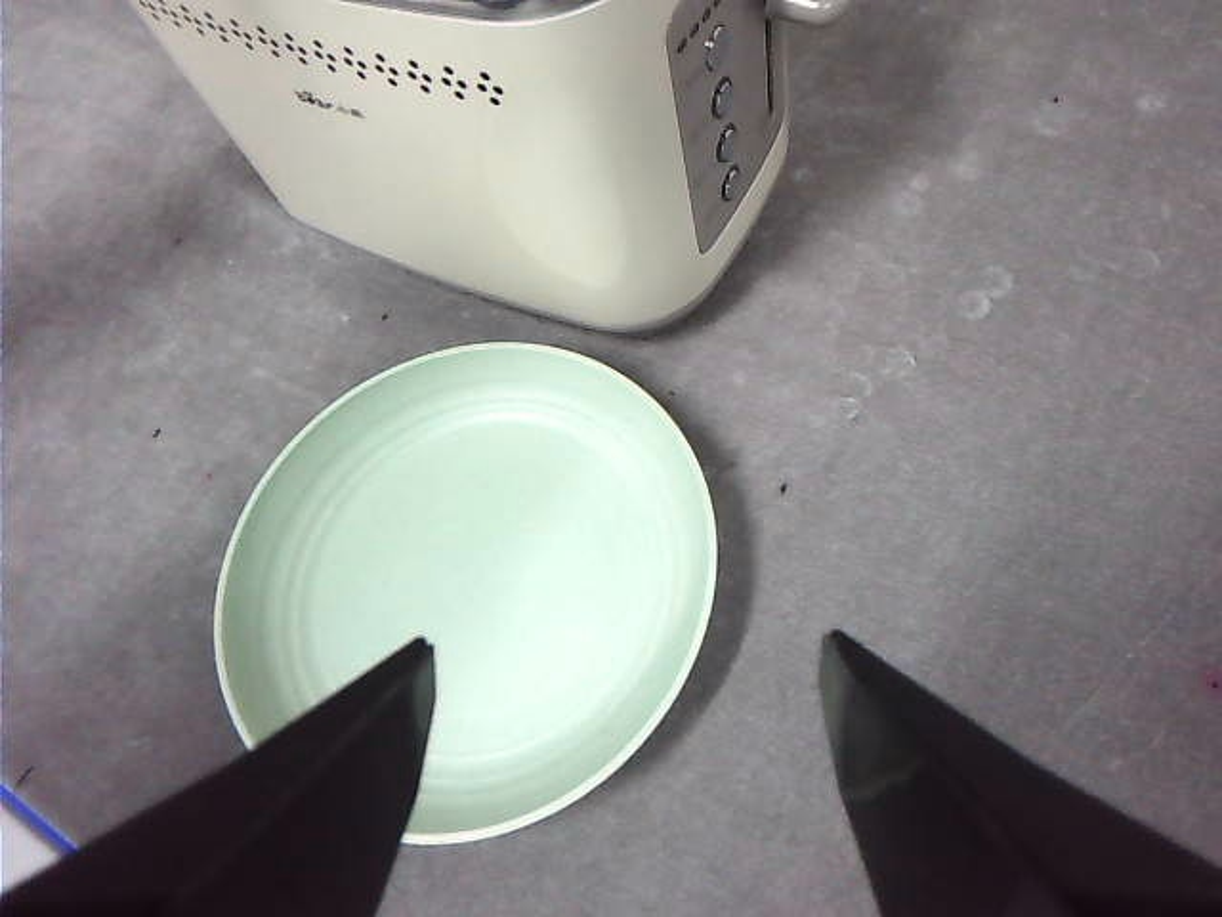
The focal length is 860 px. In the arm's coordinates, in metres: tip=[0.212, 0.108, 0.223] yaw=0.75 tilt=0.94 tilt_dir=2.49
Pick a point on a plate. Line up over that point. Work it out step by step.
Plate: at (499, 505)
Spot straight below the gripper: (757, 849)
Error right in the image ~ -0.098 m
Error up in the image ~ 0.134 m
Image right, in the arm's axes = (cos(yaw), sin(yaw)) = (cos(0.75), sin(0.75)) = (0.732, 0.682)
Image up, in the arm's axes = (-sin(yaw), cos(yaw)) = (-0.682, 0.732)
Move = error right * image right + error up * image up = -0.098 * (0.732, 0.682) + 0.134 * (-0.682, 0.732) = (-0.163, 0.031) m
Target = tip + move = (0.212, 0.108) + (-0.163, 0.031) = (0.049, 0.139) m
Distance to move = sqrt((-0.163)**2 + 0.031**2) = 0.166 m
Lined up before the move (within 0.02 m)? 0.166 >= 0.02, so no
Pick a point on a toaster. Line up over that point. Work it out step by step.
Toaster: at (566, 161)
Spot straight below the gripper: (757, 849)
Error right in the image ~ -0.040 m
Error up in the image ~ 0.200 m
Image right, in the arm's axes = (cos(yaw), sin(yaw)) = (cos(0.75), sin(0.75)) = (0.732, 0.682)
Image up, in the arm's axes = (-sin(yaw), cos(yaw)) = (-0.682, 0.732)
Move = error right * image right + error up * image up = -0.040 * (0.732, 0.682) + 0.200 * (-0.682, 0.732) = (-0.166, 0.119) m
Target = tip + move = (0.212, 0.108) + (-0.166, 0.119) = (0.046, 0.227) m
Distance to move = sqrt((-0.166)**2 + 0.119**2) = 0.204 m
Lined up before the move (within 0.02 m)? 0.204 >= 0.02, so no
